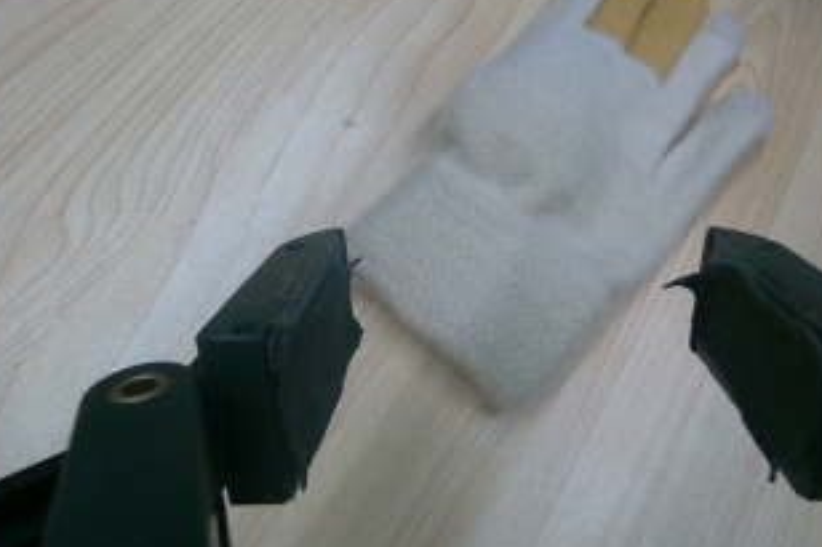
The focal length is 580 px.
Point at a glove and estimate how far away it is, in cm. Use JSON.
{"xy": [537, 214], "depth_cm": 19.0}
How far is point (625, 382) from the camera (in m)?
0.18
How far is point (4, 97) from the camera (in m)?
0.18
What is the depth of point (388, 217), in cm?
18.0
